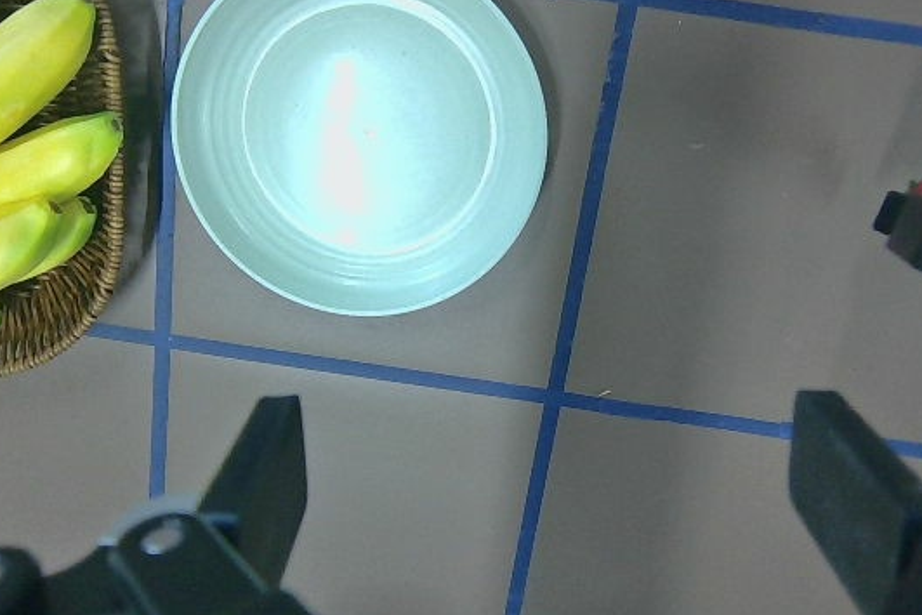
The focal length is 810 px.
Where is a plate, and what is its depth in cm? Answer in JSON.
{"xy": [360, 115], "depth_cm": 44.0}
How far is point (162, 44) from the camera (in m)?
0.441
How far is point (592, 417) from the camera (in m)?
0.493
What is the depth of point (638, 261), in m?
0.463
